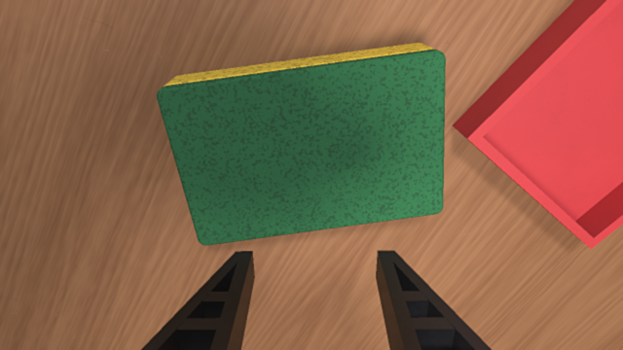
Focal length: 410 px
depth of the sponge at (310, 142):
6.4 inches
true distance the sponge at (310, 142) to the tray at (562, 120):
4.8 inches
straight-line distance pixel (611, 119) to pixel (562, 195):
1.7 inches
